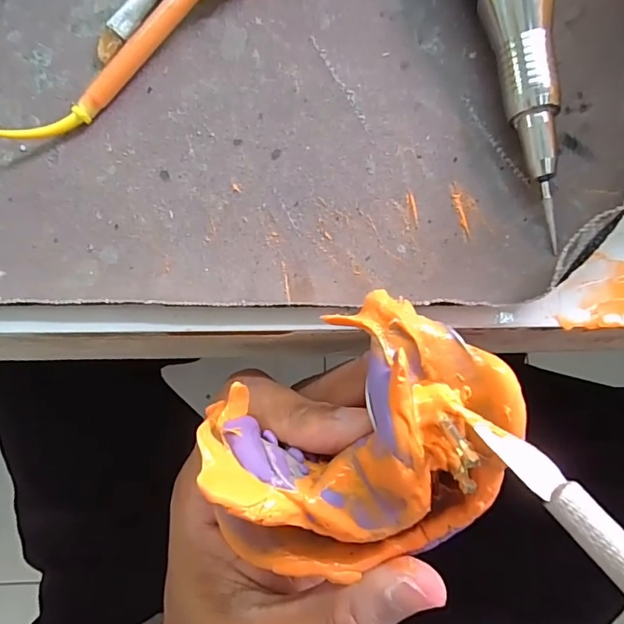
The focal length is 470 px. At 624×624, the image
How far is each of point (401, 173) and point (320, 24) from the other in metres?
0.051

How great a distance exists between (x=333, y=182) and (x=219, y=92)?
41mm

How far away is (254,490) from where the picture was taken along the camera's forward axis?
107 millimetres

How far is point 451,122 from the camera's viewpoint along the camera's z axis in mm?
134

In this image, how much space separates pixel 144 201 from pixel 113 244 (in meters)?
0.014

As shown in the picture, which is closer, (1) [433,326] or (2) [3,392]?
(1) [433,326]

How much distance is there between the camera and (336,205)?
0.128m

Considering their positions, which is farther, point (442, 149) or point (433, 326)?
point (442, 149)

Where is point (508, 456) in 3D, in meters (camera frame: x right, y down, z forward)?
(0.042, 0.031, 0.100)

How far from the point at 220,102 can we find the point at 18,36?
0.059m

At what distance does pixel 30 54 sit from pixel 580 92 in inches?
6.10

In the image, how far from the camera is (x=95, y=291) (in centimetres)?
11.9

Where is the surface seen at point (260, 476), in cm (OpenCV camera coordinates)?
(-1.2, 3.8, 11.0)

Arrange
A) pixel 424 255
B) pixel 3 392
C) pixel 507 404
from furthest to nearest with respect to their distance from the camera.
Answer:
pixel 3 392 → pixel 424 255 → pixel 507 404

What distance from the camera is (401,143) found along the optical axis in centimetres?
13.2

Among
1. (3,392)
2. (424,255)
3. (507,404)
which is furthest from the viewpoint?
(3,392)

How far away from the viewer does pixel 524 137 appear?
125 mm

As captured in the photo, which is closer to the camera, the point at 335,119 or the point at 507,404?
the point at 507,404

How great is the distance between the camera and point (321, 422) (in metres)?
0.121

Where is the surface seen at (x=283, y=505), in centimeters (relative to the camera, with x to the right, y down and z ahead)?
(-0.7, 4.4, 10.6)

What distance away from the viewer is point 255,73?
13.3cm

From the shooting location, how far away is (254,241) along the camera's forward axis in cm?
12.5

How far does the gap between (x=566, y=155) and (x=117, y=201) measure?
0.123 metres
